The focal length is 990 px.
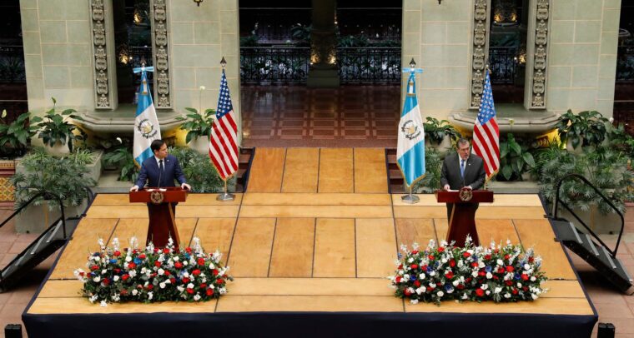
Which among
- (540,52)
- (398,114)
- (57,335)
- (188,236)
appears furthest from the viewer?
(398,114)

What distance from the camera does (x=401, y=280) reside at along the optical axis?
40.5 feet

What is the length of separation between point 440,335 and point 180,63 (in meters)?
7.75

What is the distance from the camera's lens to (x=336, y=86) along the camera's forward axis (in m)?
24.1

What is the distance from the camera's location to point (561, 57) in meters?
17.3

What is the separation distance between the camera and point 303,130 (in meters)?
19.7

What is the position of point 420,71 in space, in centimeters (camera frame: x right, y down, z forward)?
(164, -155, 1563)

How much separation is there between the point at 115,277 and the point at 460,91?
773 cm

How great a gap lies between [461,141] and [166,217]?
403cm

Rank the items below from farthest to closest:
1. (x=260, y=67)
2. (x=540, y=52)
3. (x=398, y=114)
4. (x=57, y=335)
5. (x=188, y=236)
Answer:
(x=260, y=67) > (x=398, y=114) > (x=540, y=52) > (x=188, y=236) > (x=57, y=335)

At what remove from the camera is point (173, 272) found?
12430mm

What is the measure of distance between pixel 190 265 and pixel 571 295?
4.83 metres

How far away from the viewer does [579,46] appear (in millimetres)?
17234

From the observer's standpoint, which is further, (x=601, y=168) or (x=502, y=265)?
(x=601, y=168)

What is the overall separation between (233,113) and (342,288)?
4374 millimetres

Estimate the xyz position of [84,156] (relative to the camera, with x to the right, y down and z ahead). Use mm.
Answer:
(-4036, -210, 17203)

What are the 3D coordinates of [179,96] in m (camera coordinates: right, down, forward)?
(-2.44, -1.30, 17.61)

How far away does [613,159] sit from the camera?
55.0ft

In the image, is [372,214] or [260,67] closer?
[372,214]

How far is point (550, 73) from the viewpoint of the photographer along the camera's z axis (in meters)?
17.4

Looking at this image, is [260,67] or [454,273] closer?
[454,273]

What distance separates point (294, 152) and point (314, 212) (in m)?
2.79

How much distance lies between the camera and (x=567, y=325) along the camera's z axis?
11922 mm
